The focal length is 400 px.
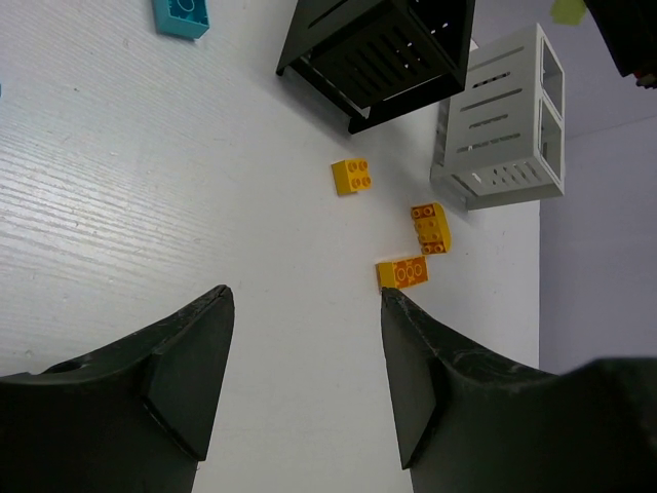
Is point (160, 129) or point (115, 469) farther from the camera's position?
point (160, 129)

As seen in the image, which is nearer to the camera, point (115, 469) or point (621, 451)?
point (621, 451)

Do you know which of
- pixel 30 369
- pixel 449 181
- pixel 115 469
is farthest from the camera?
pixel 449 181

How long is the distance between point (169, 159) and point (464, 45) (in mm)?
261

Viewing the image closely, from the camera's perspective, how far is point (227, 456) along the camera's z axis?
0.990ft

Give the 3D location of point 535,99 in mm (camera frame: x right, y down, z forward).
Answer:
(246, -173, 458)

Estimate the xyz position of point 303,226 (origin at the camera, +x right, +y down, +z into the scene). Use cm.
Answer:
(-1.6, -2.2, 37.3)

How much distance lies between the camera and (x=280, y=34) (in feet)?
1.227

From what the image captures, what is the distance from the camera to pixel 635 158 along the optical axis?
764mm

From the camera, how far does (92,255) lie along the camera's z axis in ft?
0.825

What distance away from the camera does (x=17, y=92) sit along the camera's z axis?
0.232 m

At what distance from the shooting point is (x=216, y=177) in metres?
0.316

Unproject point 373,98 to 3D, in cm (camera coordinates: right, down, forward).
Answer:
(5.1, -14.7, 38.7)

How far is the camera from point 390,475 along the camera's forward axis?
427 millimetres

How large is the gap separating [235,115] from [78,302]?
186mm

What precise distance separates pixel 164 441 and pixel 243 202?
26.1 centimetres

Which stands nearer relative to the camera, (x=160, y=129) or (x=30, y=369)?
(x=30, y=369)

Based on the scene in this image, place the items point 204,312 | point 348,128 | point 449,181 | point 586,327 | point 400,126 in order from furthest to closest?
point 586,327 > point 449,181 > point 400,126 > point 348,128 > point 204,312

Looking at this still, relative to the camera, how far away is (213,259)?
308mm

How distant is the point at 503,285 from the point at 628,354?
0.261 metres

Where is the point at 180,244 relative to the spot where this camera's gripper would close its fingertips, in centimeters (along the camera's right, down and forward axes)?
(-9.6, -2.1, 14.2)

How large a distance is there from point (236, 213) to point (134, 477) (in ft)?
0.862

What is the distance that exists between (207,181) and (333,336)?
185 millimetres

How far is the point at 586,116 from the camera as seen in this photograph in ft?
2.609

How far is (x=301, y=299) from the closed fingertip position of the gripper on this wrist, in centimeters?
21.7

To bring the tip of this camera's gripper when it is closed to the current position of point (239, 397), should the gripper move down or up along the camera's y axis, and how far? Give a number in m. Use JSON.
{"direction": "down", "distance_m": 0.098}

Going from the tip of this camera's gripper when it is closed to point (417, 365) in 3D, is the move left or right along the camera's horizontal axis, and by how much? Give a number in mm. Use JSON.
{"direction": "right", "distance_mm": 27}
